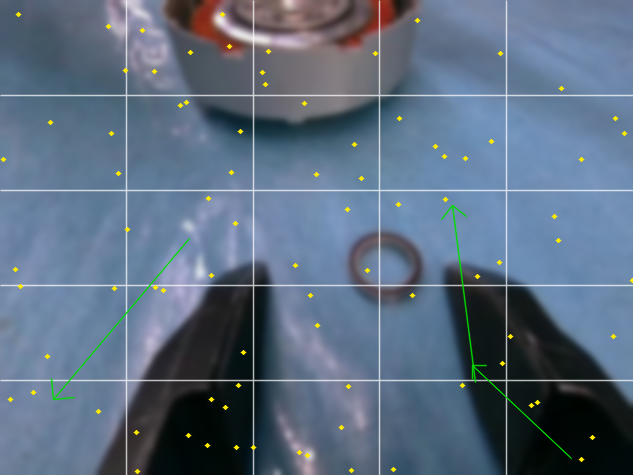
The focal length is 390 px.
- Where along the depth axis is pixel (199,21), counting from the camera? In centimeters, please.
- approx. 14.9 cm
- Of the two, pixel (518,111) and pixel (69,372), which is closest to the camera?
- pixel (69,372)
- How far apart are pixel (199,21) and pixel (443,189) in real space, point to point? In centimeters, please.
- approx. 11.2 cm
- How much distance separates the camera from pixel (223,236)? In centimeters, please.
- approx. 12.3 cm
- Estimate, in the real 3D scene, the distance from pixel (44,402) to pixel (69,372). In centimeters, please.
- approx. 0.8 cm
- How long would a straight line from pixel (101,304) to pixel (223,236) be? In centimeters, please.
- approx. 3.9 cm
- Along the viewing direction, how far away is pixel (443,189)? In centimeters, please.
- approx. 13.1 cm
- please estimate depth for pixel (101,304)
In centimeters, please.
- approx. 11.0 cm
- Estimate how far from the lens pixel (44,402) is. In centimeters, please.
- approx. 9.2 cm
